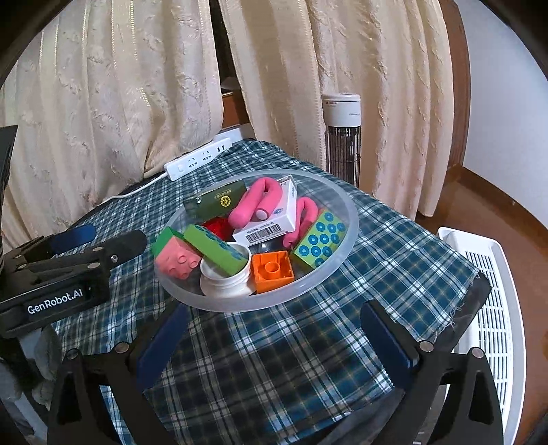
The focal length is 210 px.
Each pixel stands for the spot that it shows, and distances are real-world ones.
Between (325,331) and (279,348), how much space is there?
38 millimetres

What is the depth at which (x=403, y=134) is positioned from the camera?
2.527 feet

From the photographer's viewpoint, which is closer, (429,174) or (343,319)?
(343,319)

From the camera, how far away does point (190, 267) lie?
18.8 cm

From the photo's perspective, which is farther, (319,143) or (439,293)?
(319,143)

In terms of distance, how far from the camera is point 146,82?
13.83 inches

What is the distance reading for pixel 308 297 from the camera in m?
0.18

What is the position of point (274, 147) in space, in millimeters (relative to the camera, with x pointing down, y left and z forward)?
(-238, 2, 499)

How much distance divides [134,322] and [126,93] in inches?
20.20

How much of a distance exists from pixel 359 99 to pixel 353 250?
1.718ft

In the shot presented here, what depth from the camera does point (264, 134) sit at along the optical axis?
578mm

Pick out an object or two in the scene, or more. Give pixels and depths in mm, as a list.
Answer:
- woven checked cloth [274, 359]: 139 mm

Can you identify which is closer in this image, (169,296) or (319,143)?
(169,296)

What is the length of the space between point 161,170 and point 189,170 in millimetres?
93

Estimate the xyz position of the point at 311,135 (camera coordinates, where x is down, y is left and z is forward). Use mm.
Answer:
(-288, -97, 520)

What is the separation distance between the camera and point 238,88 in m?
0.48

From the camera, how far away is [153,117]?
41.5cm

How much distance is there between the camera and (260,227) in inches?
7.89
